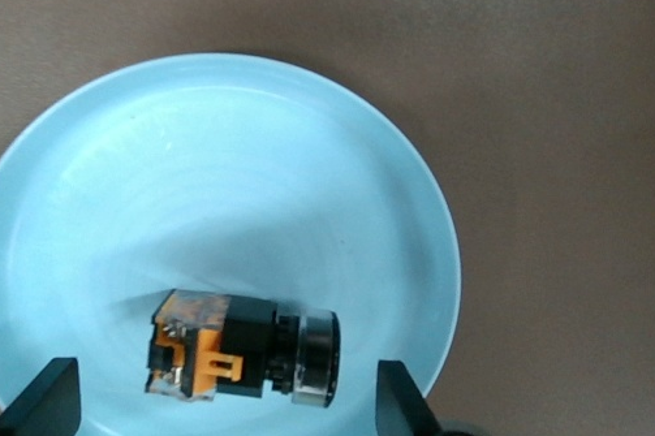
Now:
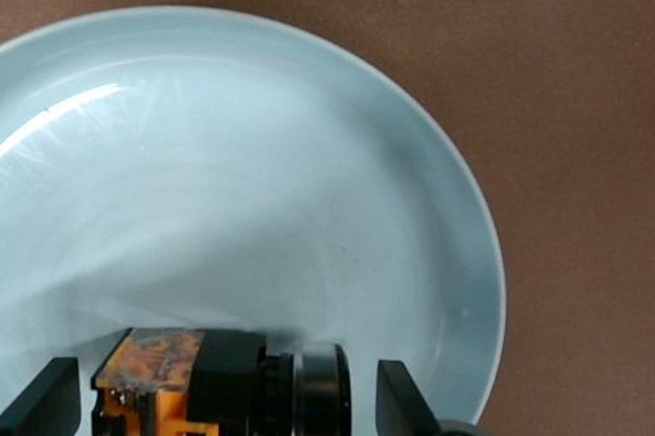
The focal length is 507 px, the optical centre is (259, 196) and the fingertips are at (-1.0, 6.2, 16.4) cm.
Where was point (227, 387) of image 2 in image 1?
[250, 332]
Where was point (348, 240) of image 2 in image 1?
[346, 234]
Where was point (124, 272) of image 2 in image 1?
[174, 244]
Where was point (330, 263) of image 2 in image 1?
[330, 251]
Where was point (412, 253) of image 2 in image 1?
[394, 249]
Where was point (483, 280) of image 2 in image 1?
[446, 275]
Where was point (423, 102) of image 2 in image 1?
[411, 136]
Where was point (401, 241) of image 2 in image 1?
[386, 240]
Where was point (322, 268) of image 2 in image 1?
[324, 254]
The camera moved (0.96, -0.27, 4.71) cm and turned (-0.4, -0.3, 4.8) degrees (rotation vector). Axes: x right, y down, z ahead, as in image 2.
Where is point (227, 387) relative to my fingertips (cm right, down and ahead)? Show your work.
Same point in image 1: (250, 332)
Lens distortion: small
With the camera's turn undone = (250, 332) rotated by (0.4, 0.3, -4.8) degrees = (264, 328)
Shift in y = 328 - 387 = -59 px
Pixels from centre = 328 - 196 = 132 px
Depth = (focal length · move down - pixels from centre · move ahead) / shift = (507 · (-0.27) - 132 · 4.71) / (-59) = (-136.89 - 621.72) / (-59) = -758.61 / (-59) = 12.9 cm
Right of the camera = (x - centre x) · depth / focal length = (227 - 259) · 12.9 / 507 = -0.8 cm
Down from the camera = (y - centre y) · depth / focal length = (387 - 196) · 12.9 / 507 = 4.9 cm
Offset = (right, down, depth) - fingertips = (-0.8, 4.9, 12.9) - (-1.0, 6.2, 16.4) = (0.2, -1.3, -3.5) cm
Would closing now pinch that exact spot? maybe
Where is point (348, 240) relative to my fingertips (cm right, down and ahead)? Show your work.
Same point in image 1: (346, 234)
Lens distortion: small
With the camera's turn undone = (346, 234) rotated by (0.4, 0.3, -4.8) degrees = (351, 223)
Shift in y = 223 - 240 = -17 px
Pixels from centre = 223 - 196 = 27 px
Depth = (focal length · move down - pixels from centre · move ahead) / shift = (507 · (-0.27) - 27 · 4.71) / (-17) = (-136.89 - 127.17) / (-17) = -264.06 / (-17) = 15.5 cm
Right of the camera = (x - centre x) · depth / focal length = (348 - 259) · 15.5 / 507 = 2.7 cm
Down from the camera = (y - centre y) · depth / focal length = (240 - 196) · 15.5 / 507 = 1.3 cm
Offset = (right, down, depth) - fingertips = (2.7, 1.3, 15.5) - (-1.0, 6.2, 16.4) = (3.7, -4.9, -0.9) cm
Would closing now pinch that exact spot? no
